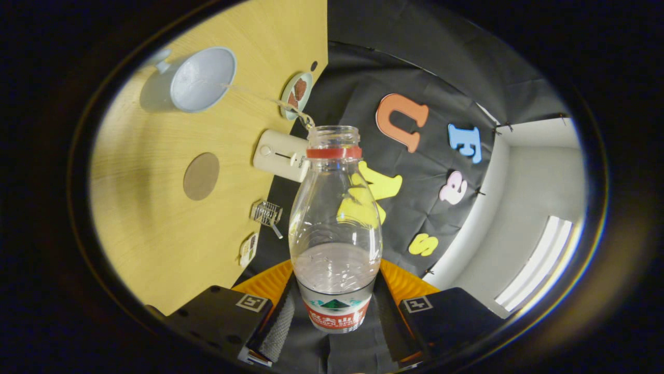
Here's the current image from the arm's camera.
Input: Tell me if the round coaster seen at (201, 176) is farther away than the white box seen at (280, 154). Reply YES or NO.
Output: NO
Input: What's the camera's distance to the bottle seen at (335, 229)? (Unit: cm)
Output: 8.7 centimetres
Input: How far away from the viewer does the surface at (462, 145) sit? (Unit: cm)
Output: 88.8 centimetres
